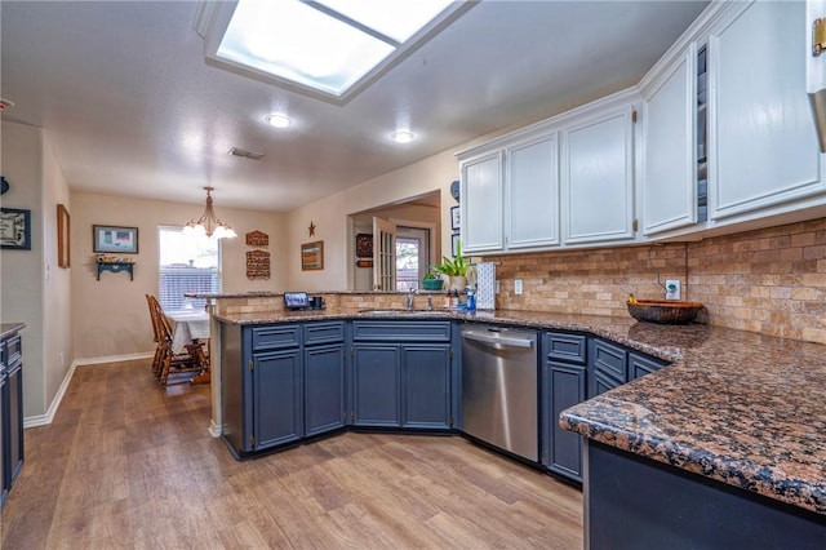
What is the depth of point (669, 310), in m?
2.107
